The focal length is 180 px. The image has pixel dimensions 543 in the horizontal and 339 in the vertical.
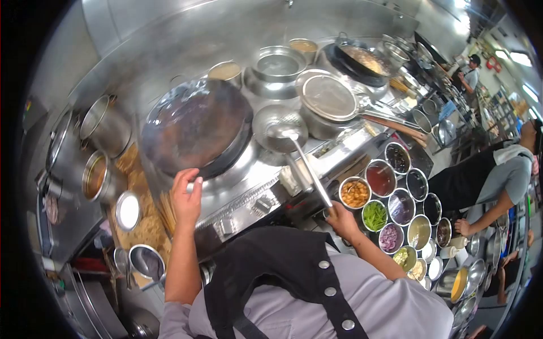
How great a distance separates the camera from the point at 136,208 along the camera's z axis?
477mm

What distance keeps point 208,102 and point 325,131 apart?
22.32 inches

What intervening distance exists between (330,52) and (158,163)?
3.644ft

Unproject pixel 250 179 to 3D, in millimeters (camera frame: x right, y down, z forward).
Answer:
(-154, 55, 725)

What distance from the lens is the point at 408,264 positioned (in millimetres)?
514

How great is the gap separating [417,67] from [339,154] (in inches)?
57.76

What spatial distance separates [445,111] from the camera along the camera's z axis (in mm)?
1289

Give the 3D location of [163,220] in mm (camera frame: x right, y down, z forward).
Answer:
(-474, 208, 521)

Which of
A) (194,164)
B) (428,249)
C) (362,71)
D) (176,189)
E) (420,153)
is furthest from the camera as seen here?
(420,153)

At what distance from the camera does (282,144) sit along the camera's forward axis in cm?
75.4

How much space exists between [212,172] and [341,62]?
37.23 inches

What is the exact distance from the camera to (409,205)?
1.968 ft

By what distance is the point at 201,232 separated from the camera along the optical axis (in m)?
0.563

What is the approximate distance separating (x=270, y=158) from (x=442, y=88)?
183.0 cm

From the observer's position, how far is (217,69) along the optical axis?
31.54 inches

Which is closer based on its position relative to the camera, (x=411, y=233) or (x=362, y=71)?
(x=411, y=233)

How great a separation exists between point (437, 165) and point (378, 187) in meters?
2.085

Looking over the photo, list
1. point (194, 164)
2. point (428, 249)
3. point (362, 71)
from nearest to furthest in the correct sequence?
point (194, 164) → point (428, 249) → point (362, 71)

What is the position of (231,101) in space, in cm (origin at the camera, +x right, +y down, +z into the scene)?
(-22.3, -25.8, 63.6)

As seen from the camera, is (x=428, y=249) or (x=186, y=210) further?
(x=428, y=249)

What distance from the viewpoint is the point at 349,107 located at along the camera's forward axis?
27.64 inches

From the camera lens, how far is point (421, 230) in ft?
1.937

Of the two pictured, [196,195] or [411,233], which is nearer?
[196,195]
